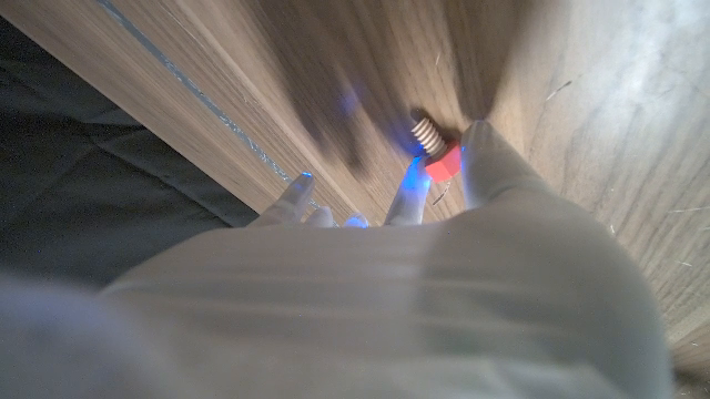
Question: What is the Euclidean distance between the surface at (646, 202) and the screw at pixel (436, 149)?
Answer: Roughly 11.0 cm in a straight line.

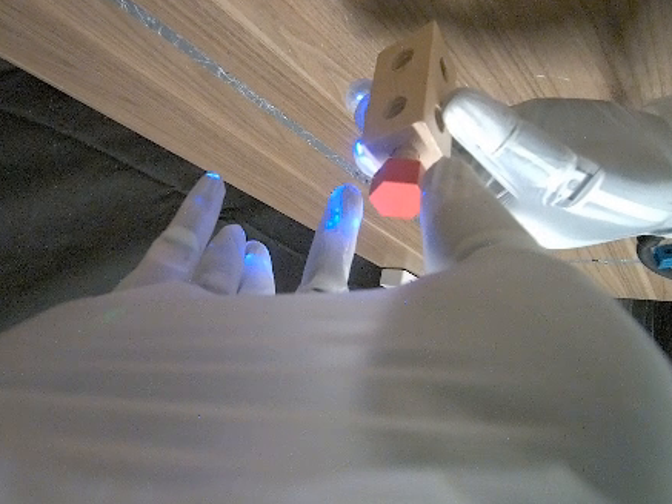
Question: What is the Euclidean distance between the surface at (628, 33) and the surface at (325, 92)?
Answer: Roughly 22.6 cm in a straight line.

